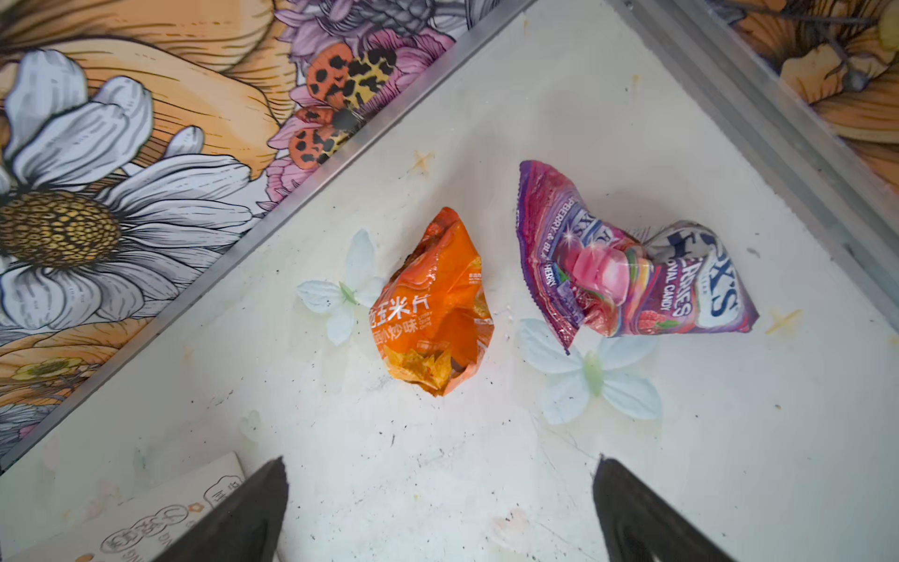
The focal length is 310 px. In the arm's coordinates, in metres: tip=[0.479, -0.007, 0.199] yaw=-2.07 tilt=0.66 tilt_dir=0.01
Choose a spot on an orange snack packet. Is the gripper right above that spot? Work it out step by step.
Orange snack packet: at (429, 314)
Where the gripper would land: (515, 382)
Offset right in the image: about -0.052 m
Offset up in the image: about 0.051 m
Image right, in the arm's axes = (cos(yaw), sin(yaw)) = (cos(-2.07), sin(-2.07)) = (-0.479, -0.878)
Image up, in the arm's axes = (-sin(yaw), cos(yaw)) = (0.878, -0.479)
Move = offset right * image right + offset up * image up = -0.052 * (-0.479, -0.878) + 0.051 * (0.878, -0.479) = (0.070, 0.021) m
New position = tip + move = (0.479, -0.007) + (0.070, 0.021) = (0.549, 0.014) m
Distance to move = sqrt(0.070^2 + 0.021^2) = 0.073 m
Lined up (within 0.02 m)? 0.073 >= 0.02, so no
